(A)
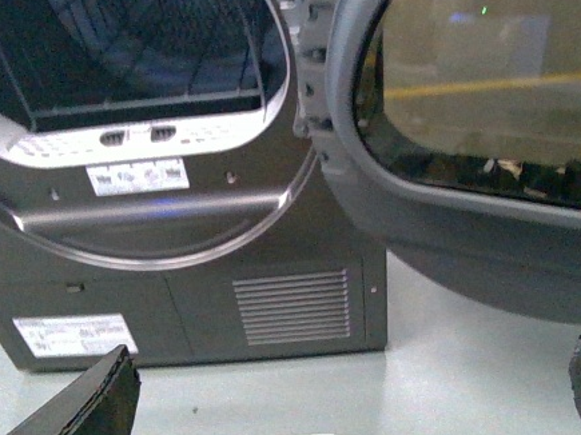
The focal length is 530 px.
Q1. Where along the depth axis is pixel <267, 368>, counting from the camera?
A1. It's about 80.4 cm away.

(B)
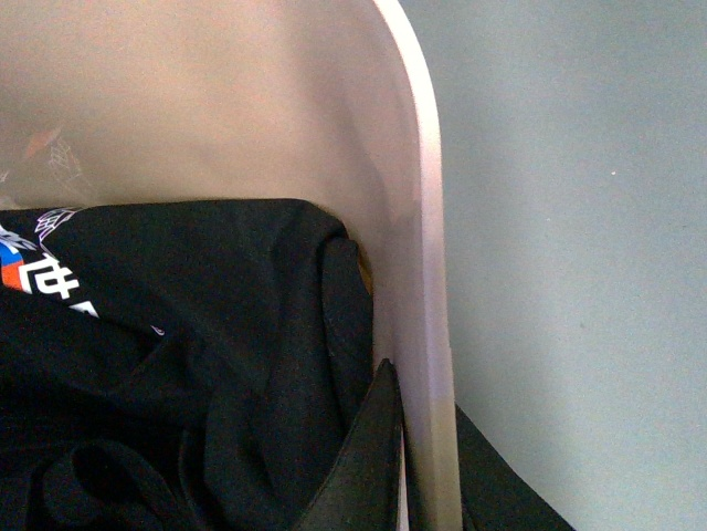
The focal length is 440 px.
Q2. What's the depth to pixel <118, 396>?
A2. About 21.3 cm.

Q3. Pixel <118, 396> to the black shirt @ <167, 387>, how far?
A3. The distance is about 2.5 cm.

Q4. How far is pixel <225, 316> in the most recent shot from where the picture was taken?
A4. Close to 19.4 cm.

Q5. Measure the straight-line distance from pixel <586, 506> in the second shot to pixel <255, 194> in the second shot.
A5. Close to 29.5 cm.

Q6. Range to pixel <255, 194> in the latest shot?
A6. 18.9 cm.

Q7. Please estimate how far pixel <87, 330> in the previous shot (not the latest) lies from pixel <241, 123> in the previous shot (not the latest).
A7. Just about 39.0 cm.

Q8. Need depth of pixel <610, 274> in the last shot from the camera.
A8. 34.7 cm, roughly.

